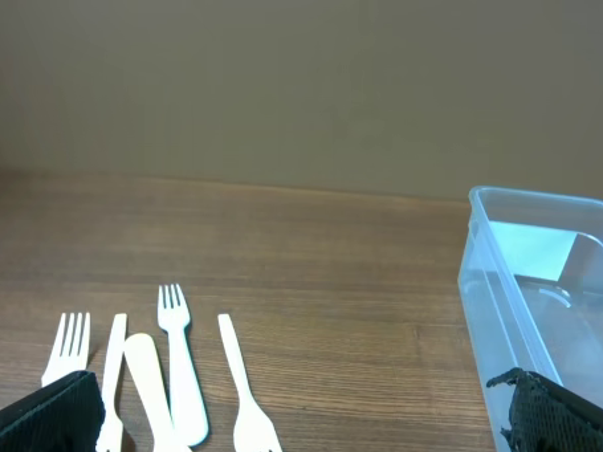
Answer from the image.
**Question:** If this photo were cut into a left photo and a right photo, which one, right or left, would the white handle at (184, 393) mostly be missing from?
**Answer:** Right

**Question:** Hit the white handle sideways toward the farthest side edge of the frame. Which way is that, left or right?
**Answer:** Right

